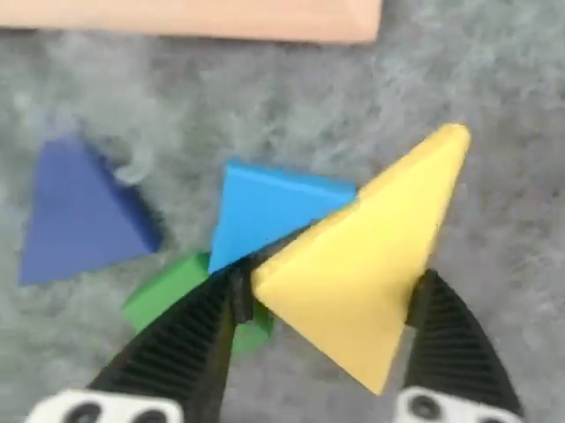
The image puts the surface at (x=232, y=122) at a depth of 0.105 m.
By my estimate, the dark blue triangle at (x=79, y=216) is 0.114 m from the camera.
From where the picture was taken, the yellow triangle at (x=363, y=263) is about 0.113 m away.
